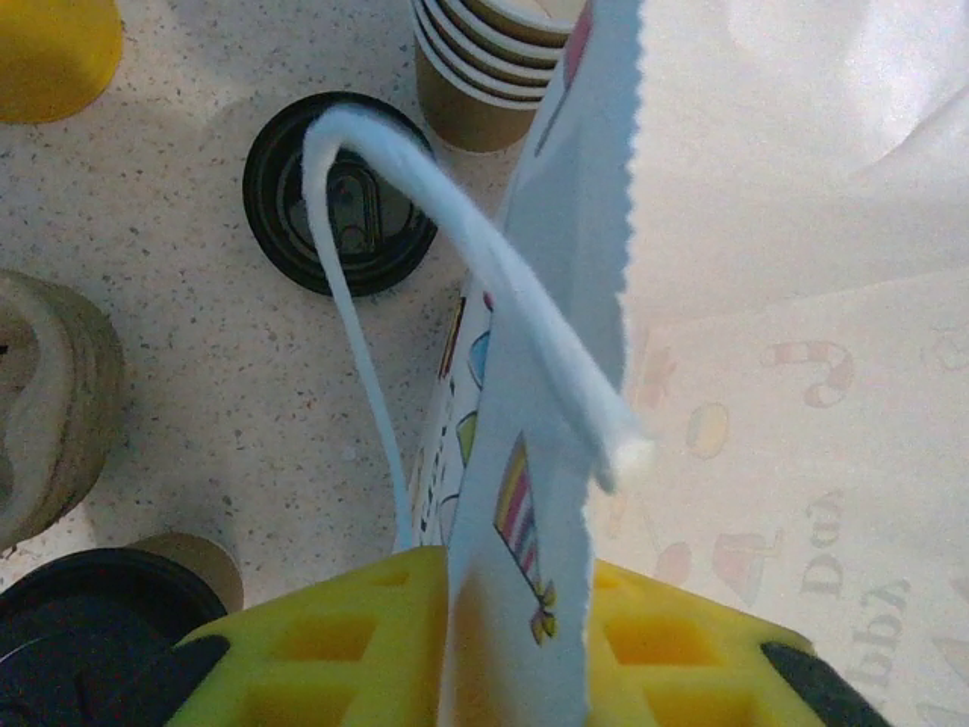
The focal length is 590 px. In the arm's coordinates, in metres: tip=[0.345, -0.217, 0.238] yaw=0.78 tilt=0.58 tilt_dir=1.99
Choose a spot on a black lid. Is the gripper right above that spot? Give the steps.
Black lid: pixel (382, 234)
Spot straight below the gripper: (492, 579)
Gap right in the image ≈ -0.011 m
Gap up in the image ≈ 0.110 m
Image right, in the arm's axes = (cos(yaw), sin(yaw)) = (cos(0.78), sin(0.78)) = (0.711, 0.703)
Image up, in the arm's axes = (-sin(yaw), cos(yaw)) = (-0.703, 0.711)
Move = gap right × image right + gap up × image up = -0.011 × (0.711, 0.703) + 0.110 × (-0.703, 0.711) = (-0.085, 0.070) m
New position = tip + move = (0.345, -0.217) + (-0.085, 0.070) = (0.260, -0.147) m
Distance to move = √((-0.085)² + 0.070²) = 0.110 m
Lined up (within 0.02 m)? 0.110 ≥ 0.02, so no
